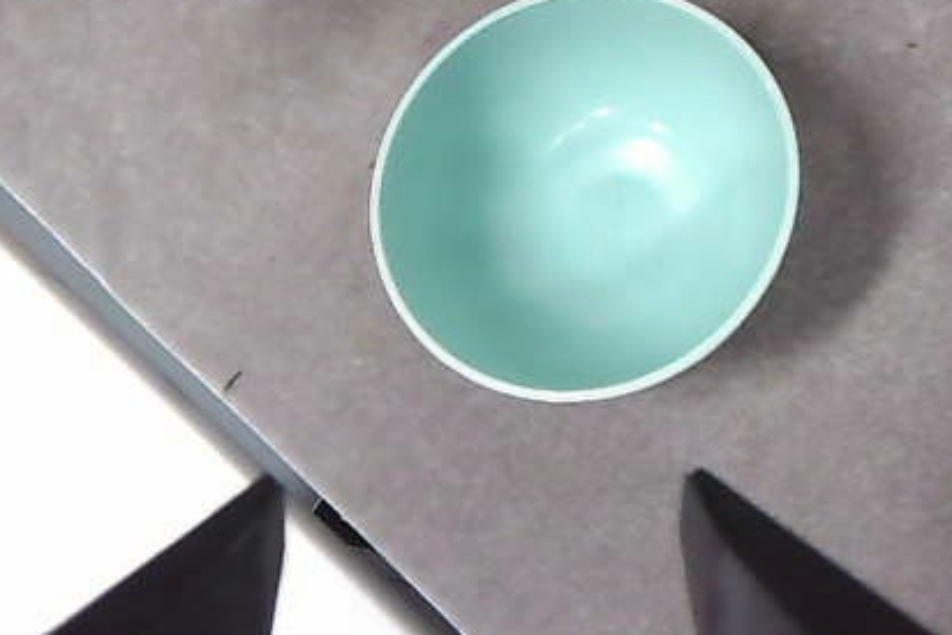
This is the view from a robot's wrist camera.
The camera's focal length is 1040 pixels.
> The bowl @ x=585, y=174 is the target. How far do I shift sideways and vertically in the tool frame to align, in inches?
You'd move 1.4 in to the right and 1.0 in down.
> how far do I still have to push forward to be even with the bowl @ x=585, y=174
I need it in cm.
22.4 cm more.
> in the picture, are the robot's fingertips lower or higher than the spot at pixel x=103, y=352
The robot's fingertips are lower in the picture.
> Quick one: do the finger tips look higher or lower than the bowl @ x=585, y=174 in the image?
The finger tips are lower in the image.
